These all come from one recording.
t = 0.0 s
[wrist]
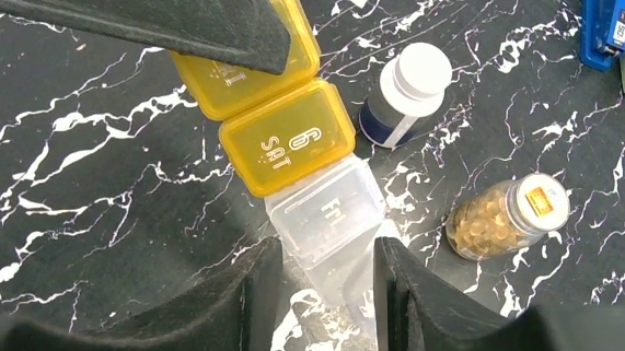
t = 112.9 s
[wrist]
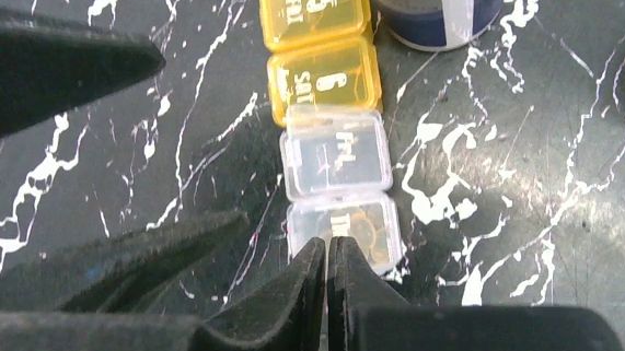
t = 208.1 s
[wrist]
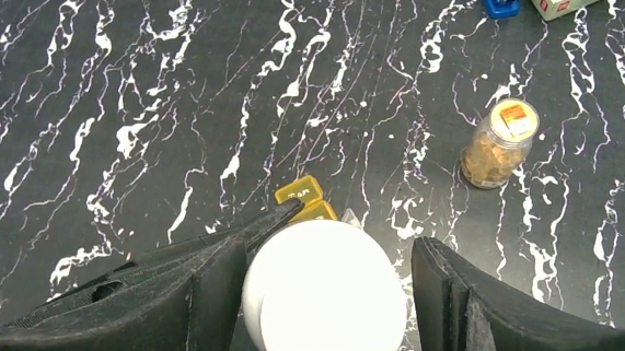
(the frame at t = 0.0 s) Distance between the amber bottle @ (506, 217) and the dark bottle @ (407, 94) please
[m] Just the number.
0.107
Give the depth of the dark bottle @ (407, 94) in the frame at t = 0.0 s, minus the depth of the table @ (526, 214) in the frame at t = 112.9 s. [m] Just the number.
0.137
